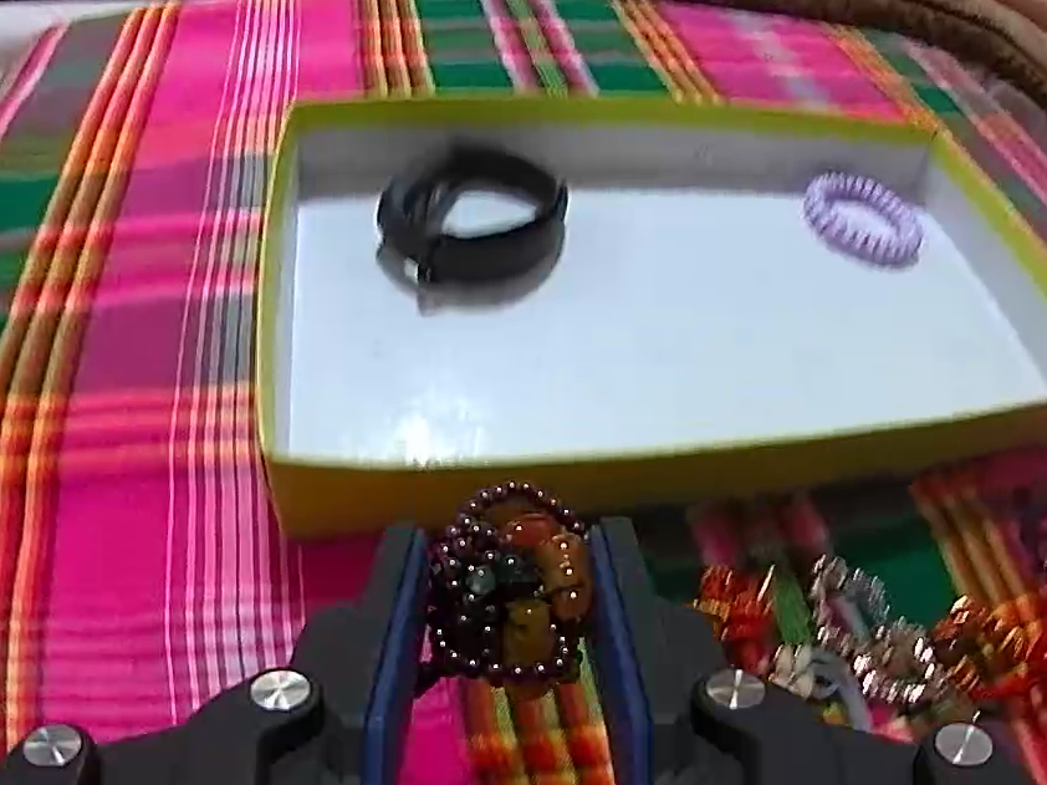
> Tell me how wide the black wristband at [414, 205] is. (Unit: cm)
6.0 centimetres
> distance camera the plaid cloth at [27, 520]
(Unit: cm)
16.7 centimetres
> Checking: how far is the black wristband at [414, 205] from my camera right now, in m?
0.243 metres
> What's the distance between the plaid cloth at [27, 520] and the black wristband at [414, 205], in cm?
15.1 centimetres
